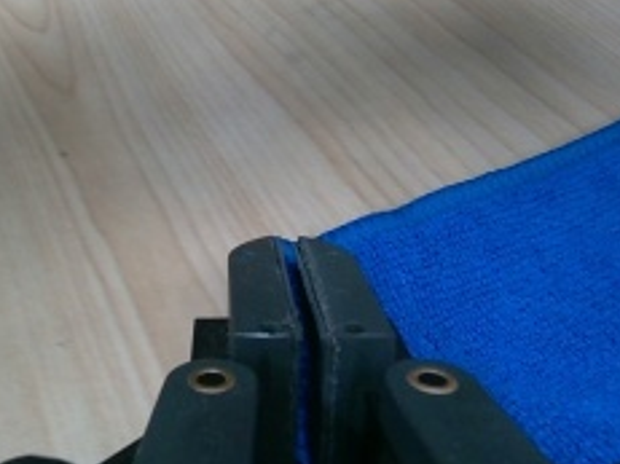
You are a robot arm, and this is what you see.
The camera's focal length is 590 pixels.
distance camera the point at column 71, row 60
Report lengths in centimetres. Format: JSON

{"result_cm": 20.0}

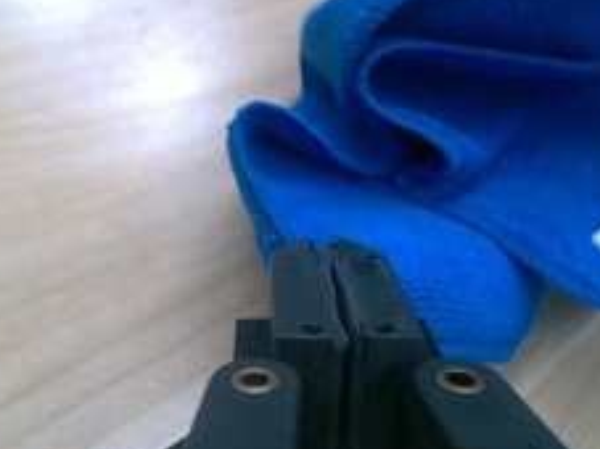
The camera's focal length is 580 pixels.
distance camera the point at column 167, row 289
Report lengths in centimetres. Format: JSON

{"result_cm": 16.7}

